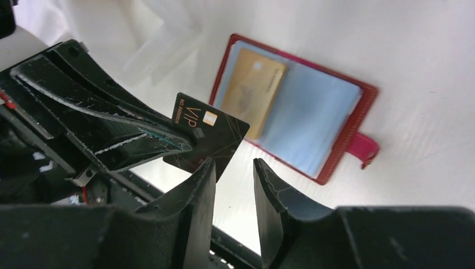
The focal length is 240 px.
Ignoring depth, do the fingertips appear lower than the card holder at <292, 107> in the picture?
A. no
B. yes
B
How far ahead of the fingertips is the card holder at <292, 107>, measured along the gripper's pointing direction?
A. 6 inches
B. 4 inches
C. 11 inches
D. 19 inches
B
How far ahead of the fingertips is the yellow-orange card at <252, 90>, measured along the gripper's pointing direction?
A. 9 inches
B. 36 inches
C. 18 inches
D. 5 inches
D
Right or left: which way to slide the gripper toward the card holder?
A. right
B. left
A
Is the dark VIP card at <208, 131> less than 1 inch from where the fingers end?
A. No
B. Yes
A
